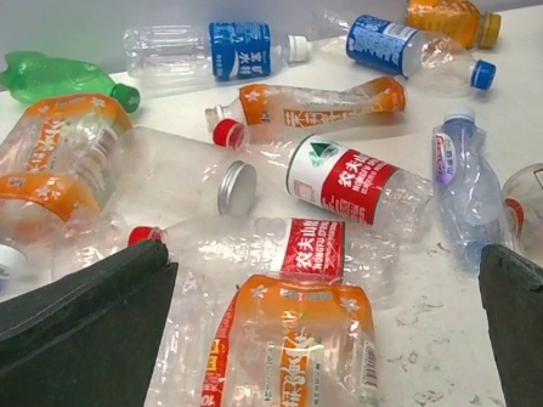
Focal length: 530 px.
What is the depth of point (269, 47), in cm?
62.0
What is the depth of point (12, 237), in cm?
45.6
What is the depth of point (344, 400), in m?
0.35
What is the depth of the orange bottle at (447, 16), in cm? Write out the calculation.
Physical size ≈ 11.6 cm
Edges: (409, 1), (497, 35)
Size in pixels = √((497 - 409)² + (35 - 1)²) = 94 px
Depth = focal length · physical size / size in pixels = 530 · 11.6 / 94 = 65.4 cm
